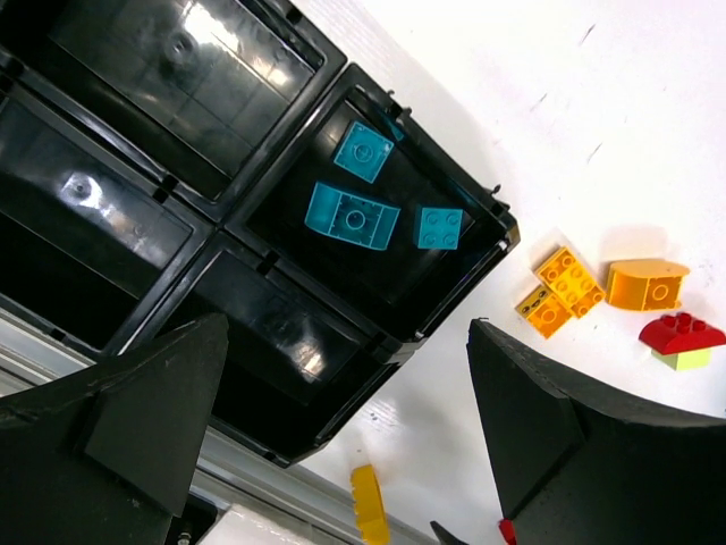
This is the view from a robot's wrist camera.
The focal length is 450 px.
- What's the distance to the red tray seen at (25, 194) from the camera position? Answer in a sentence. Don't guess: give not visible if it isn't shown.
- not visible
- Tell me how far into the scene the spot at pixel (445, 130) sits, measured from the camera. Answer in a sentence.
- From the lens, the spot at pixel (445, 130) is about 33.6 cm away.
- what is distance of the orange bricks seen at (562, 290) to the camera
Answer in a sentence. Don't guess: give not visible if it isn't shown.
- The picture puts the orange bricks seen at (562, 290) at a depth of 37.3 cm.
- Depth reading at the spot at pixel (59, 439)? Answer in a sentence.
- The range from the camera to the spot at pixel (59, 439) is 6.8 cm.
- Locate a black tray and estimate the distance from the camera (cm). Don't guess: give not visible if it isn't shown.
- (136, 68), 29.4 cm
